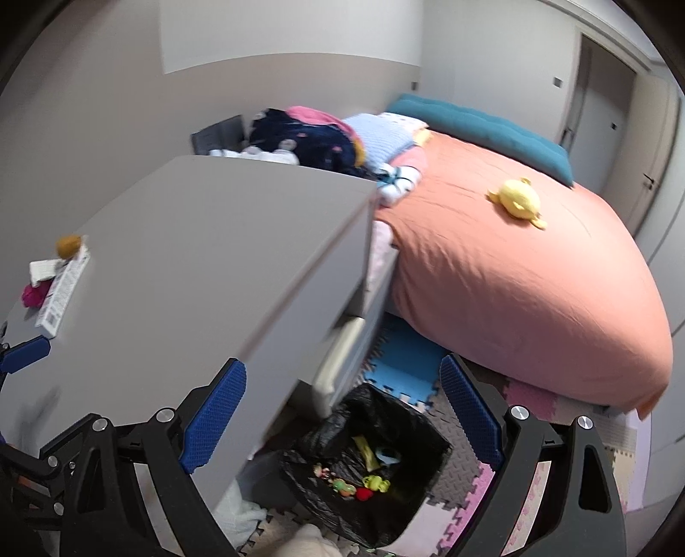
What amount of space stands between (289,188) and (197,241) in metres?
0.145

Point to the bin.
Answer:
(411, 497)

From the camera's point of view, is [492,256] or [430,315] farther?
[430,315]

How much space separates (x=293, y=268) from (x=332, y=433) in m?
0.523

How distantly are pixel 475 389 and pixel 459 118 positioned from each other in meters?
1.907

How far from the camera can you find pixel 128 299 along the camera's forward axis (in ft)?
0.684

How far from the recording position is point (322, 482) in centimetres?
58.2

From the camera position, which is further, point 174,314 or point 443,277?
point 443,277

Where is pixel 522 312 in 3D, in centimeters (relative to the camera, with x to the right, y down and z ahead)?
(54.3, 7.2, 65.9)

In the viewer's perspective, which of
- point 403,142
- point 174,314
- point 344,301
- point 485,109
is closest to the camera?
point 174,314

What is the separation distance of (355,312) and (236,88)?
68.5cm

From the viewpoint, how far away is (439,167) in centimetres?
105.0

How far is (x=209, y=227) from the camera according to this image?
11.12 inches

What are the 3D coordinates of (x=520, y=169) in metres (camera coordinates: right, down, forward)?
(1.096, -0.732, 1.229)

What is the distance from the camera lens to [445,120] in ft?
4.614

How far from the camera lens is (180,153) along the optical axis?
1.598 ft

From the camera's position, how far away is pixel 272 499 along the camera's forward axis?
24.23 inches

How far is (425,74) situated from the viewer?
6.221 ft
